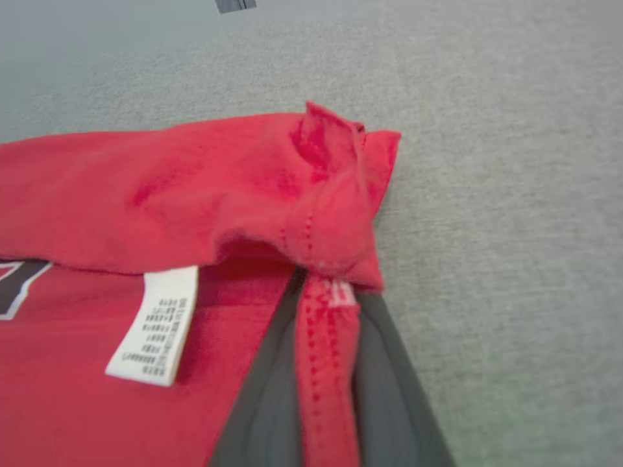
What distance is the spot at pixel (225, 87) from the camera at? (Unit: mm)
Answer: 186
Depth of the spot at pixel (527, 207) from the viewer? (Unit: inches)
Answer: 4.4
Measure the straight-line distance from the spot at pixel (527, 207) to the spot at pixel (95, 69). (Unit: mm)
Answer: 296
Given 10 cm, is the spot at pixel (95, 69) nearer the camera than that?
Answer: No
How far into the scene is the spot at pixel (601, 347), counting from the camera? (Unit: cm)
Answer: 8.5
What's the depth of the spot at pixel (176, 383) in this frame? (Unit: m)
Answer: 0.100
